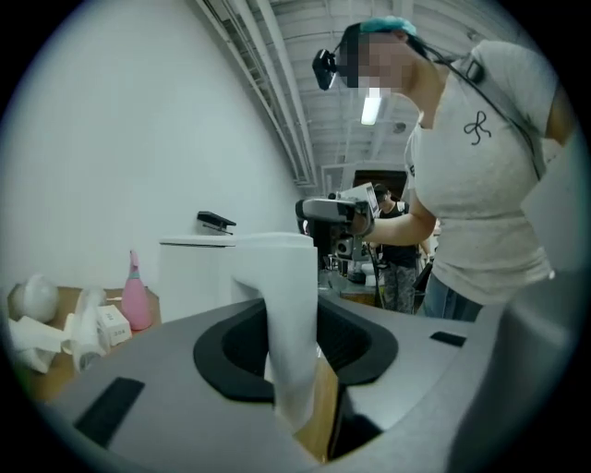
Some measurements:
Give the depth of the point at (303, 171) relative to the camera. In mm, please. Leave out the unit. 2614
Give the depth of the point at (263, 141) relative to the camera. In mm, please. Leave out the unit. 1476
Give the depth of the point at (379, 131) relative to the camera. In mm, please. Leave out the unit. 1661
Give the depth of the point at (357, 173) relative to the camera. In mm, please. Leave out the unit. 2698
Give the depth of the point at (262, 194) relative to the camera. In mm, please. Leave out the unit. 1524
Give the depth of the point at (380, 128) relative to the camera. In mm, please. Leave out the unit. 1605
